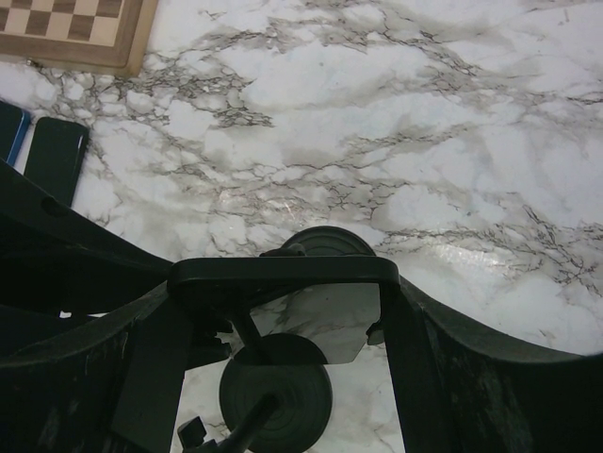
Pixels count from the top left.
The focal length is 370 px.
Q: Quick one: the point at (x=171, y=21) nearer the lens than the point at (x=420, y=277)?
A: No.
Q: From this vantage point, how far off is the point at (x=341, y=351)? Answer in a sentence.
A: The depth is 17.9 cm.
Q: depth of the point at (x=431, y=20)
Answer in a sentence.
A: The camera is 36.8 cm from the point at (x=431, y=20).
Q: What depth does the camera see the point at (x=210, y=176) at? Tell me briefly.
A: Around 39.9 cm.
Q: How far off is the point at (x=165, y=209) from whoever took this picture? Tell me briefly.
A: 40.6 cm.
